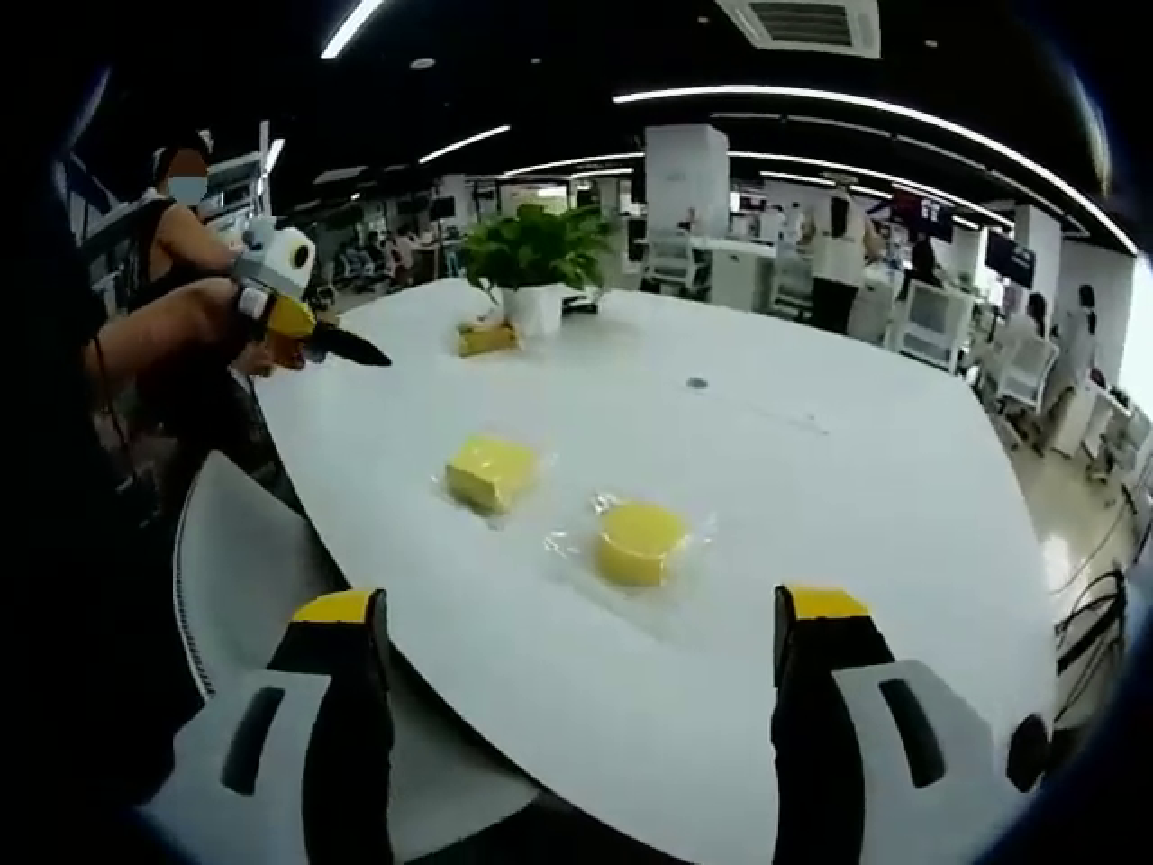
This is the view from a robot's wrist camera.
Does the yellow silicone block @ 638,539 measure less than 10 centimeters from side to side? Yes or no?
Yes.
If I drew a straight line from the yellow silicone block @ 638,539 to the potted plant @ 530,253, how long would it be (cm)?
Best guess: 64.7 centimeters.
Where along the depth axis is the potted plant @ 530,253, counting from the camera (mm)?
I'd say 743 millimeters.
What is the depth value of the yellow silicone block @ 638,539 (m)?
That's 0.321 meters.
